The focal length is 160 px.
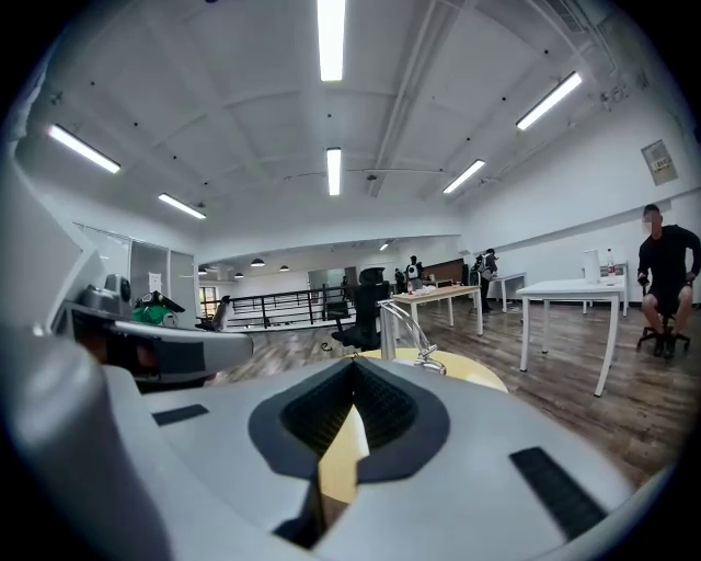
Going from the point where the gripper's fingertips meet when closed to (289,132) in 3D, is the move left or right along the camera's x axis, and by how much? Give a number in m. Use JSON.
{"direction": "left", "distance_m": 1.097}

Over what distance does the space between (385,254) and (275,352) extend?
4455 mm

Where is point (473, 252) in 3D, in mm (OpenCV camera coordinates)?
(3651, -713, 4306)

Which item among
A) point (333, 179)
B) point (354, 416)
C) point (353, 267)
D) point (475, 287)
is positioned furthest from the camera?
point (353, 267)

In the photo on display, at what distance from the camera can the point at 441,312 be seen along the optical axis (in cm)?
383.3

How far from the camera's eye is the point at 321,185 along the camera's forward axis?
391.1 centimetres

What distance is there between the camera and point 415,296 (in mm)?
2054

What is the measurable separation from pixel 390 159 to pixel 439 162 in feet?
3.935

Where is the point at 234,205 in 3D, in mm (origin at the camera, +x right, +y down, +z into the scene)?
(-3466, -2094, 4075)

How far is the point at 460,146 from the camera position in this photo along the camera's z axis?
245.6 cm

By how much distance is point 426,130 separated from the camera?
2.231m

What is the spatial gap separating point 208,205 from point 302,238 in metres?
3.160

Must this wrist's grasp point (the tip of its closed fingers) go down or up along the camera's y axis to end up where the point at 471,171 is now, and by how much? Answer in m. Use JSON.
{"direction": "up", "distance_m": 2.026}

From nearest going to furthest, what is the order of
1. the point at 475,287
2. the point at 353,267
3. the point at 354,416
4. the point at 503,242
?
the point at 354,416
the point at 475,287
the point at 503,242
the point at 353,267

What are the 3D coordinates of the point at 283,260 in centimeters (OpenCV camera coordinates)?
(-233.6, -54.3, 533.8)

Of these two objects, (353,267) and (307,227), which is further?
(353,267)

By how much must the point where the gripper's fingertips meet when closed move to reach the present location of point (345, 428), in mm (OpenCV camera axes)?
(-8, 278, 177)

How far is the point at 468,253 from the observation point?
4502 millimetres

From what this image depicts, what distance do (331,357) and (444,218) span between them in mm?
4802

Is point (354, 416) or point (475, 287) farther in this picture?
point (475, 287)

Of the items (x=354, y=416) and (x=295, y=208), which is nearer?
(x=354, y=416)

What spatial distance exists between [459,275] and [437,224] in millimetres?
1867

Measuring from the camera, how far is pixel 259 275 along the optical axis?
521.4cm

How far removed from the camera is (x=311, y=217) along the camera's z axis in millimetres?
4249

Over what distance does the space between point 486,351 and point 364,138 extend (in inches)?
152.85

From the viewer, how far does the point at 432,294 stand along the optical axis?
2.038m

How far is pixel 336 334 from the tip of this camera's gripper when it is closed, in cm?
182.3
